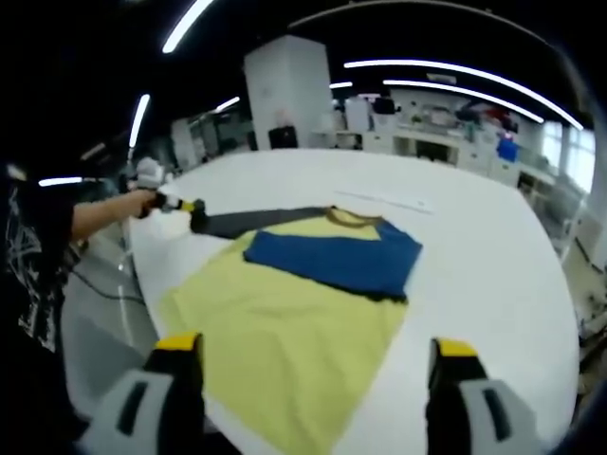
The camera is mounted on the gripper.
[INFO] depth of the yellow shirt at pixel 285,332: 24cm.
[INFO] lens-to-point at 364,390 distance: 17cm.
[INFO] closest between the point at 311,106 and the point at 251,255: The point at 251,255.
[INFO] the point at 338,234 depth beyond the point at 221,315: 13cm.
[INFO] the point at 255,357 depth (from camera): 21cm.
